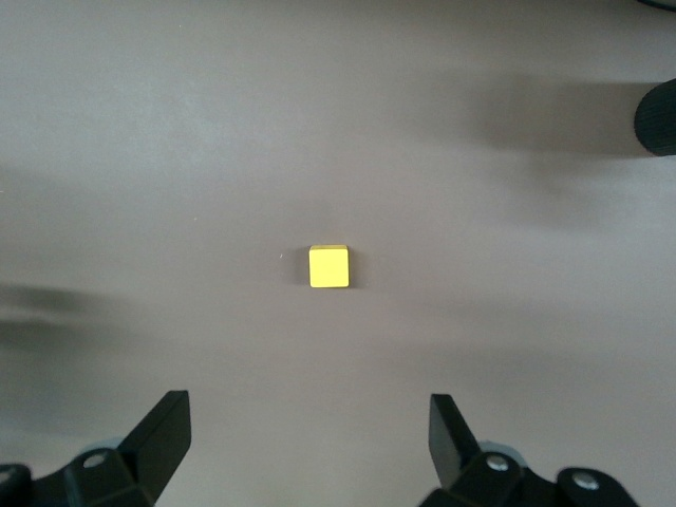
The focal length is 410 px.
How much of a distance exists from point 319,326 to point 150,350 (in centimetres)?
25.3

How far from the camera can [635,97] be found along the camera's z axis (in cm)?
53.7

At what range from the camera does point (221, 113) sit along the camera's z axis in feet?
1.800

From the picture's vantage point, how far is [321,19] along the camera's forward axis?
1.735ft

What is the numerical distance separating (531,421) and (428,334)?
21.1 centimetres

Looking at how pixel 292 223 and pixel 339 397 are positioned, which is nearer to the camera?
pixel 292 223

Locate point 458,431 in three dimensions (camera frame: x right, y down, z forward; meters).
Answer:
(0.035, 0.052, 0.121)

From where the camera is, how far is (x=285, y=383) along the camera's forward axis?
60.6 centimetres

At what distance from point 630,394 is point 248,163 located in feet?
2.122

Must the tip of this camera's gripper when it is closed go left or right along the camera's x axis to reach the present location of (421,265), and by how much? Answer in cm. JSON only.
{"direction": "right", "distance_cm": 12.5}

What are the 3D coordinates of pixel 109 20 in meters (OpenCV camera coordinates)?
(-0.305, -0.309, 0.533)

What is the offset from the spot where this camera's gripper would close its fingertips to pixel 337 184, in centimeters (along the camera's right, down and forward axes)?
(0.6, -15.7, 39.7)

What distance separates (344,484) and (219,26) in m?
0.682

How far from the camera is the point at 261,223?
1.870 ft

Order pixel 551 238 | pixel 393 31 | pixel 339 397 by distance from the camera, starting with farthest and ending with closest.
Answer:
1. pixel 339 397
2. pixel 551 238
3. pixel 393 31

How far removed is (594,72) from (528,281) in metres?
0.290

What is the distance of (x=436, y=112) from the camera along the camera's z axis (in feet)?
1.784

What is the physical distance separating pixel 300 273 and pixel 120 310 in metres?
0.270

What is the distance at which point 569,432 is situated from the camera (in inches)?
24.00

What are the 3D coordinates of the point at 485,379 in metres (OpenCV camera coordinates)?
(0.213, 0.183, 0.599)

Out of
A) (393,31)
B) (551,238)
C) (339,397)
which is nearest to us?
(393,31)

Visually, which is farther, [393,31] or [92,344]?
[92,344]

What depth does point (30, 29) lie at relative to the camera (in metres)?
0.536

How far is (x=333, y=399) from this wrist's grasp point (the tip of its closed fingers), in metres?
0.471

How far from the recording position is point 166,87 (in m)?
0.544

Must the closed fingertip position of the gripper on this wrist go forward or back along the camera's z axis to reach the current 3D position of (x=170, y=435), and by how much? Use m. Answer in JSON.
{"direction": "back", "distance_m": 0.029}
